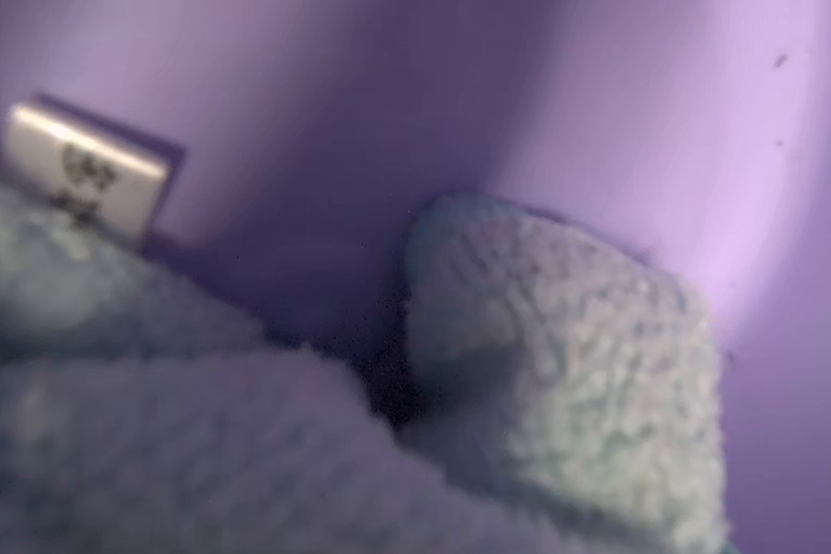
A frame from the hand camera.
(1) I'd like the distance from the camera to the small white label at (85, 175).
Solution: 65 mm.
(2) Width across the small white label at (85, 175), please.
Solution: 10 mm.
